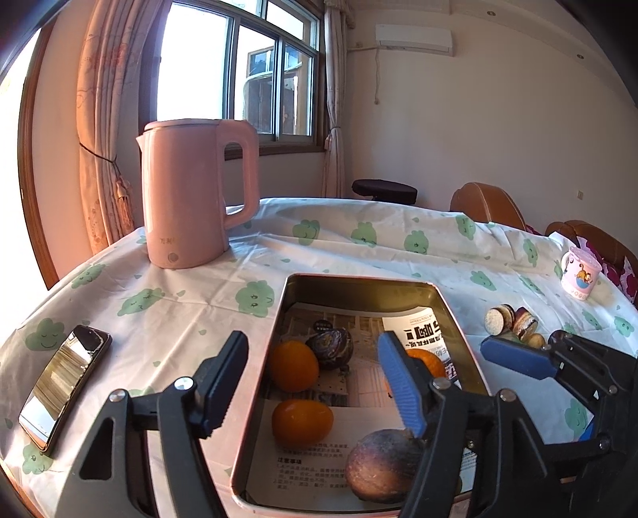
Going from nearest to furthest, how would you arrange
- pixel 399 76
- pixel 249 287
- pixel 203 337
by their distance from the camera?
pixel 203 337 < pixel 249 287 < pixel 399 76

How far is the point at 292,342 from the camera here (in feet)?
0.55

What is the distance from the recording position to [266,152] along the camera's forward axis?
1449mm

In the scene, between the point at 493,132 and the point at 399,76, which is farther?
the point at 399,76

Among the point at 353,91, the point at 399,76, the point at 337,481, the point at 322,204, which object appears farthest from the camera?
the point at 353,91

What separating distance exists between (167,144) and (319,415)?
1.099 ft

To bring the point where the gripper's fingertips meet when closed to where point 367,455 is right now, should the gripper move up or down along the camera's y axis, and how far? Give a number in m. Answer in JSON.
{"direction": "down", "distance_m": 0.055}

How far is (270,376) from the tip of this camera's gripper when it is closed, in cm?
5.6

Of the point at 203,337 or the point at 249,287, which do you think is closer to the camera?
the point at 203,337

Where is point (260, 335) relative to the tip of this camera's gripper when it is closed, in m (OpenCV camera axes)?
(-0.047, 0.023, 0.087)

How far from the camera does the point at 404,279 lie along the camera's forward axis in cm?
22.8

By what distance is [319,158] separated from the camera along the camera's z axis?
2.13m

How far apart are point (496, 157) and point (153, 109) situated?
270.6cm

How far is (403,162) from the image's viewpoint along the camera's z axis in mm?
2167

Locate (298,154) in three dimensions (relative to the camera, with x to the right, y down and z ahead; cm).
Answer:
(-11.1, -95.0, 180.2)

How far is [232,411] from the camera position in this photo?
0.485ft

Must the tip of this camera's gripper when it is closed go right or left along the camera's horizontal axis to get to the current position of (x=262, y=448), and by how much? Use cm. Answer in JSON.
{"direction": "left", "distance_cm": 3.2}

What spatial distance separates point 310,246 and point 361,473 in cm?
31.8

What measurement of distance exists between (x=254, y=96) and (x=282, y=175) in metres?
0.64

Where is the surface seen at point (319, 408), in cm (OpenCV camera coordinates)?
(0.4, 8.1, 12.9)

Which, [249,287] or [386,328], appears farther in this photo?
[249,287]

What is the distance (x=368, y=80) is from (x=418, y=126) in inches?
28.06

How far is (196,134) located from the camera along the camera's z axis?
25.6 centimetres

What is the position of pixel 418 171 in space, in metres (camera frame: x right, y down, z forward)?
(1.074, -1.017, 2.142)

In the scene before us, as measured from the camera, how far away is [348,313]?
0.25 metres

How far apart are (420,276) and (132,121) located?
1.08 meters

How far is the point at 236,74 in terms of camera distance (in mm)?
1051
